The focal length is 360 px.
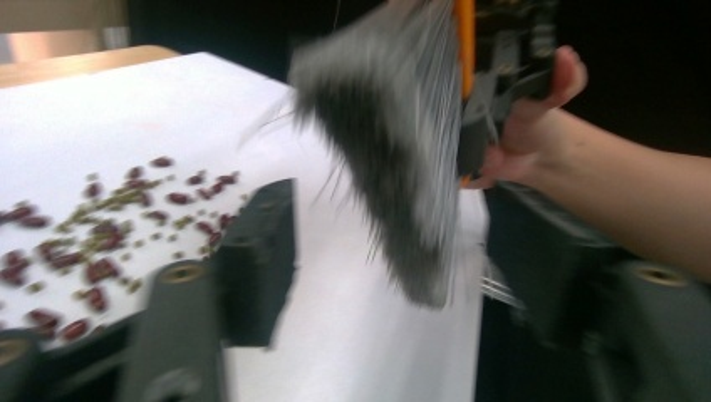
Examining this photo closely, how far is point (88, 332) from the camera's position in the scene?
191 mm

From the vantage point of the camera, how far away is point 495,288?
0.302m

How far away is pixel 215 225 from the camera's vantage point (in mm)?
279

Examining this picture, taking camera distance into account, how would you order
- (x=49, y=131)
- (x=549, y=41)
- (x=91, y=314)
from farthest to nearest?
(x=49, y=131) > (x=91, y=314) > (x=549, y=41)

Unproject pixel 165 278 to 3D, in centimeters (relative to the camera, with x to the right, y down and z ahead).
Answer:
(-3.6, 1.5, 7.0)

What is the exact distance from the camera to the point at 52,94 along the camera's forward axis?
0.374 meters

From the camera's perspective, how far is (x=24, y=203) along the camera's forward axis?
0.814 feet

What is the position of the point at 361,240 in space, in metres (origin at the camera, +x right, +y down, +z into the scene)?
(0.006, 0.034, 0.310)

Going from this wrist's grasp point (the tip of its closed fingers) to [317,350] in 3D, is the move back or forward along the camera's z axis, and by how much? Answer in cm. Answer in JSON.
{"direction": "forward", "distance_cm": 10.4}

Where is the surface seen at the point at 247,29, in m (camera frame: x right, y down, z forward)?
(-0.291, -0.467, 0.987)

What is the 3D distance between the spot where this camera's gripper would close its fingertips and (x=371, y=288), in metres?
0.166

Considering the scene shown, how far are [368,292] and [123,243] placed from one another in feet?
0.558

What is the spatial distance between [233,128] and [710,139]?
2.561ft

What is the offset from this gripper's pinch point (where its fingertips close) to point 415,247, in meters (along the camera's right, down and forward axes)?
(0.004, 0.005, -0.025)

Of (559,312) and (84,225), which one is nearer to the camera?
(559,312)

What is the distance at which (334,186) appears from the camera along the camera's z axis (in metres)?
0.369

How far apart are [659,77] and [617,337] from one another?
776 mm

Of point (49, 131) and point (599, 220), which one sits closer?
point (599, 220)

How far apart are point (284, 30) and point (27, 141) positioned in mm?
734

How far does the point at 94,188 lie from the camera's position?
0.905ft

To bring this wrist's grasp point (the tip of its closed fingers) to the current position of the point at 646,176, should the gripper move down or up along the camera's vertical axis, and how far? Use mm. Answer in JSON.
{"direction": "up", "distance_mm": 24}

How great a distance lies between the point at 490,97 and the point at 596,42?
691 mm

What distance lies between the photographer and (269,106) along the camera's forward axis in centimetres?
48.8

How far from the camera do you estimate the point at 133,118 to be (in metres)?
0.376

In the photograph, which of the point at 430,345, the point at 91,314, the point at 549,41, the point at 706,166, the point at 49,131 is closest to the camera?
the point at 549,41

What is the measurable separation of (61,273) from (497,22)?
0.275m
